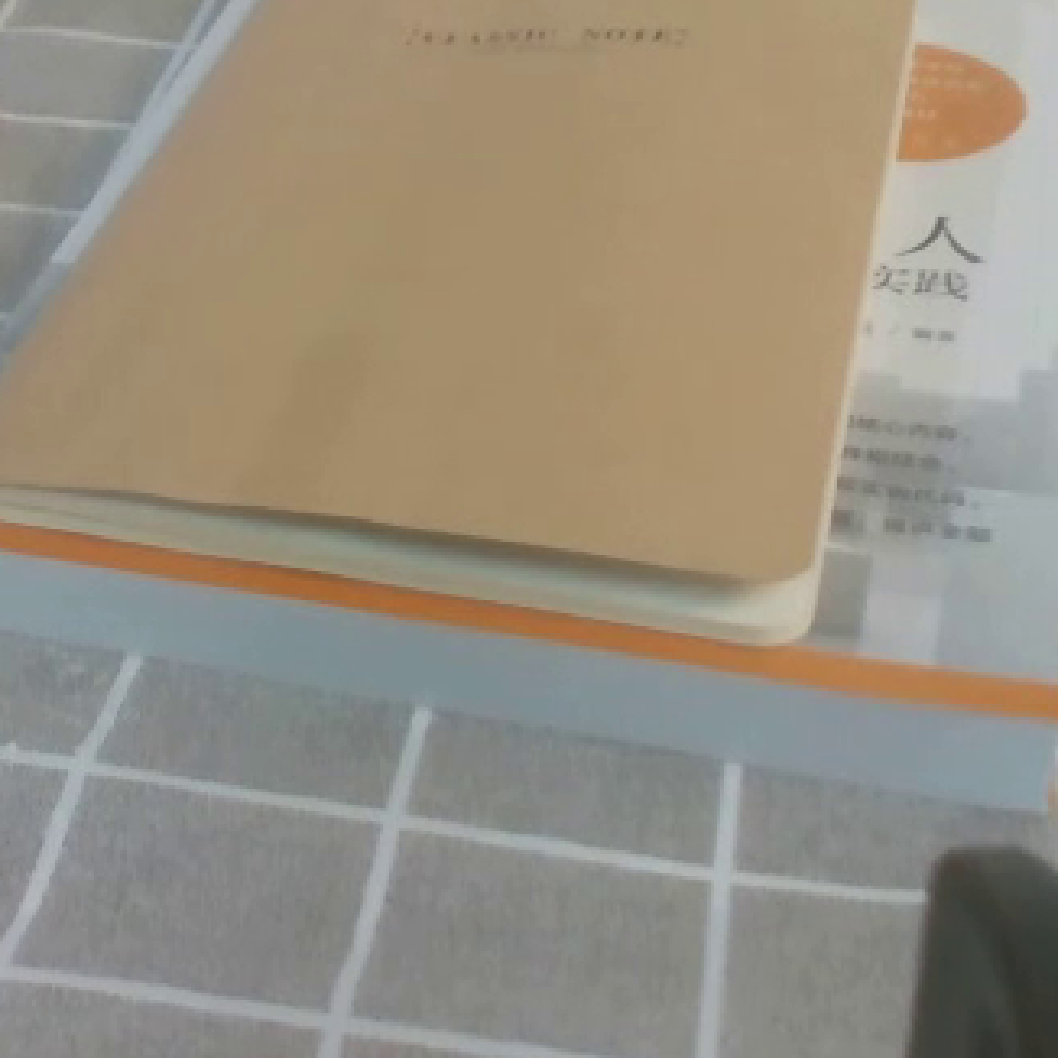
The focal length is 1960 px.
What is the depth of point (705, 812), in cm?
28.6
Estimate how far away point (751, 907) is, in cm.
27.3
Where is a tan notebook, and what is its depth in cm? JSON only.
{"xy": [481, 280], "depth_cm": 33.7}
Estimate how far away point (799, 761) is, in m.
0.290
